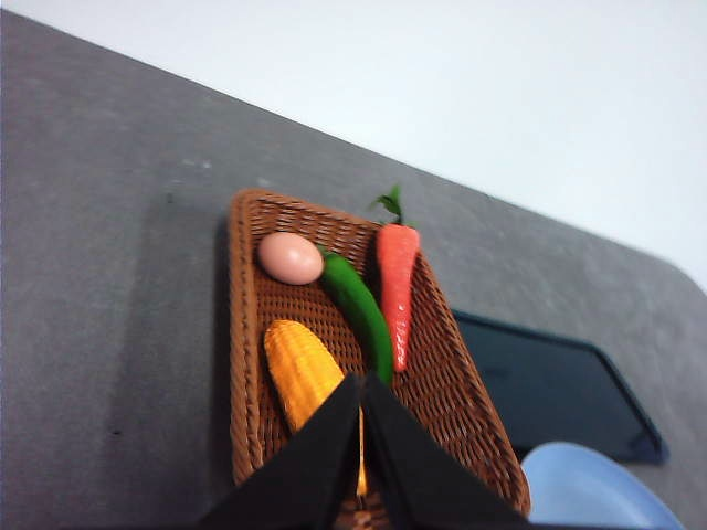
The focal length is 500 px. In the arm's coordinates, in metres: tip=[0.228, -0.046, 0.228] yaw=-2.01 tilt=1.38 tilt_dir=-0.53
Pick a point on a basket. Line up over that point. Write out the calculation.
Basket: at (249, 331)
Where the gripper would land: below the picture
Offset right in the picture ≈ -0.018 m
Offset up in the picture ≈ 0.157 m
Picture right, in the arm's axes = (cos(yaw), sin(yaw)) = (cos(-2.01), sin(-2.01)) = (-0.425, -0.905)
Picture up, in the arm's axes = (-sin(yaw), cos(yaw)) = (0.905, -0.425)
Move = offset right × picture right + offset up × picture up = -0.018 × (-0.425, -0.905) + 0.157 × (0.905, -0.425) = (0.150, -0.050) m
Target = tip + move = (0.228, -0.046) + (0.150, -0.050) = (0.378, -0.096) m
Distance to move = √(0.150² + (-0.050)²) = 0.158 m
Lined up already (within 0.02 m)? 0.158 ≥ 0.02, so no
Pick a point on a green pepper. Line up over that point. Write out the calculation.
Green pepper: at (359, 311)
Where the gripper would land: below the picture
Offset right in the picture ≈ 0.071 m
Offset up in the picture ≈ 0.254 m
Picture right, in the arm's axes = (cos(yaw), sin(yaw)) = (cos(-2.01), sin(-2.01)) = (-0.425, -0.905)
Picture up, in the arm's axes = (-sin(yaw), cos(yaw)) = (0.905, -0.425)
Move = offset right × picture right + offset up × picture up = 0.071 × (-0.425, -0.905) + 0.254 × (0.905, -0.425) = (0.200, -0.172) m
Target = tip + move = (0.228, -0.046) + (0.200, -0.172) = (0.428, -0.218) m
Distance to move = √(0.200² + (-0.172)²) = 0.264 m
Lined up already (within 0.02 m)? 0.264 ≥ 0.02, so no
